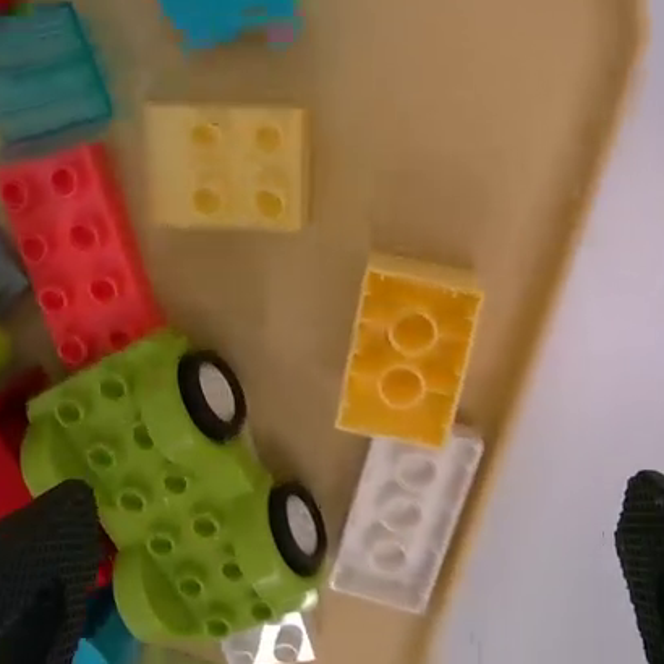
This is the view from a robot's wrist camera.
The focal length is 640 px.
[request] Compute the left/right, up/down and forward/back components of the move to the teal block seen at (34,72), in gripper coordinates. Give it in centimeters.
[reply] In the gripper frame, the offset from the fingertips to the teal block seen at (34,72) is 8.6 centimeters to the left, 5.0 centimeters up and 10.2 centimeters forward.
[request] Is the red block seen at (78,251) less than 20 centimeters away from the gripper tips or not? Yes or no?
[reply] Yes
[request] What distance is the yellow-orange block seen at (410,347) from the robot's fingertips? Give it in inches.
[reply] 3.1 inches away.
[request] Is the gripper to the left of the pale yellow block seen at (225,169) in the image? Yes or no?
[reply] No
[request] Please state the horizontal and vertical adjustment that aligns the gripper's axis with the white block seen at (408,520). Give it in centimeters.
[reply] The alignment correction needed for the white block seen at (408,520) in the gripper's frame is 1.5 centimeters to the right and 8.0 centimeters down.
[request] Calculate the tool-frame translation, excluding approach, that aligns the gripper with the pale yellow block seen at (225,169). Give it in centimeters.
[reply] The gripper should go 3.5 centimeters to the left and 2.6 centimeters up.
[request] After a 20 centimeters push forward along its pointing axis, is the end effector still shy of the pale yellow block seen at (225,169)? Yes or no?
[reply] No
